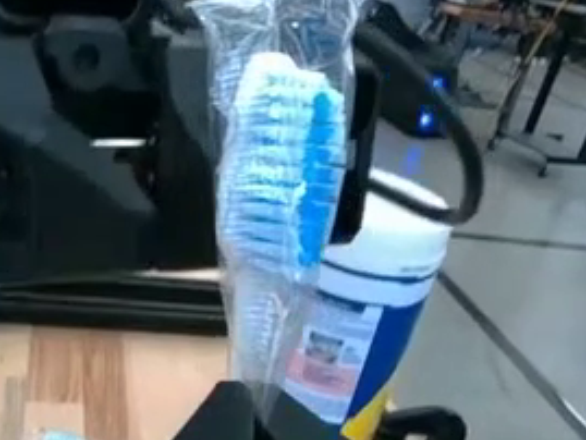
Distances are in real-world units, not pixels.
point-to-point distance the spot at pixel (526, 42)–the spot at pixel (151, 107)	529 cm
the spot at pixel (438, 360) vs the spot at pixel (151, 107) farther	the spot at pixel (438, 360)
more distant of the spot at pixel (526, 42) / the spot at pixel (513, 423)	the spot at pixel (526, 42)
